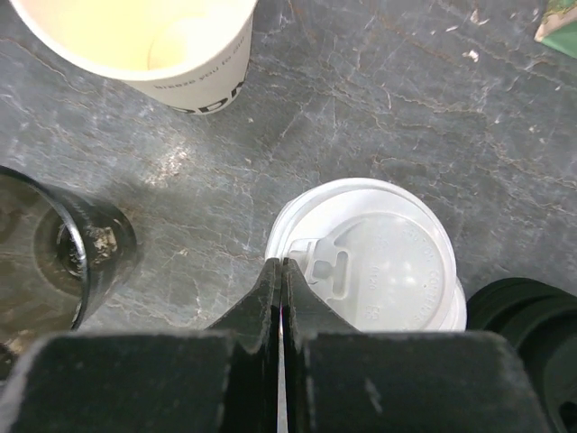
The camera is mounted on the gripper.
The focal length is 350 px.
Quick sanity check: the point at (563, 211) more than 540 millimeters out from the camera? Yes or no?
no
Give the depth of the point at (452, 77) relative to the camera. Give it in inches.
9.3 inches
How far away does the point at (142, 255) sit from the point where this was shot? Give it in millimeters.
231 millimeters
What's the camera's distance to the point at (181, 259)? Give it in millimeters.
232 millimeters
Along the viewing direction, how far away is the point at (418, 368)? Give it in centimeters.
3.2 centimeters
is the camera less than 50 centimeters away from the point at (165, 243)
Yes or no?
yes
